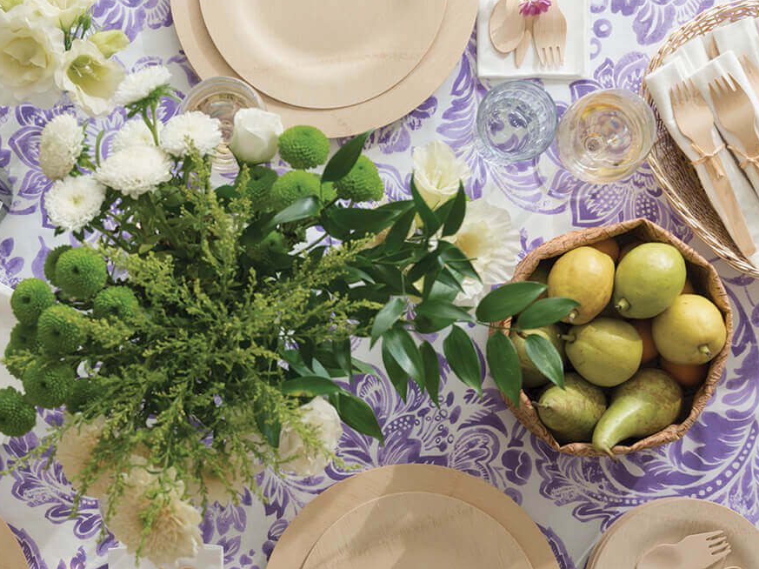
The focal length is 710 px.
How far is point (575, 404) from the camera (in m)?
0.826
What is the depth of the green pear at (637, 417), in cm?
82.5
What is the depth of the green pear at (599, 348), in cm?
81.9
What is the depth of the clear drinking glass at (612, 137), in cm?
91.9
